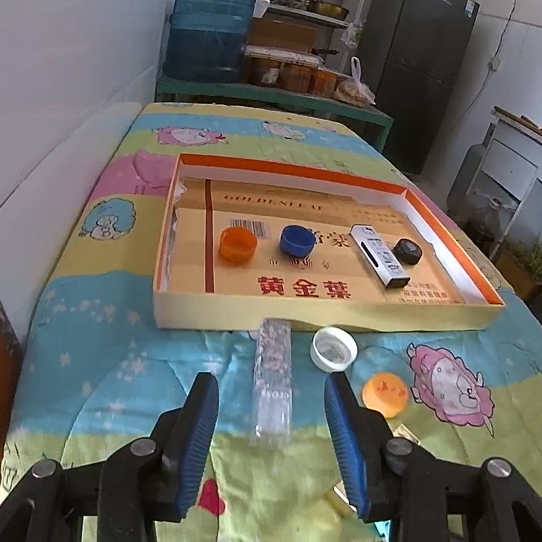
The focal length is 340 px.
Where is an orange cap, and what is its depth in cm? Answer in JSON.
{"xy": [237, 244], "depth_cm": 27.3}
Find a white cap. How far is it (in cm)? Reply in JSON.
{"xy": [335, 347], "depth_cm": 22.3}
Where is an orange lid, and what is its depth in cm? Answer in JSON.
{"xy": [385, 393], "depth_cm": 19.8}
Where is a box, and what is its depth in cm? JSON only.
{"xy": [334, 316], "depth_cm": 22.9}
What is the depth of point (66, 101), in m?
0.222
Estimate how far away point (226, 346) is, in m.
0.212
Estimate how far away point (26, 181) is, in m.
0.180
